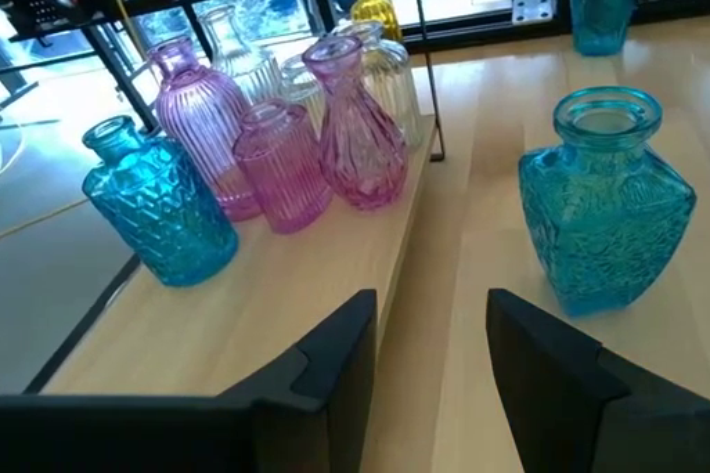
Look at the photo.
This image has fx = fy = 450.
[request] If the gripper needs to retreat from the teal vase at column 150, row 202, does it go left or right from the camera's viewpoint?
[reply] Right.
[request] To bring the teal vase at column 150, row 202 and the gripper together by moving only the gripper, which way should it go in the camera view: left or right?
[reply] Left.
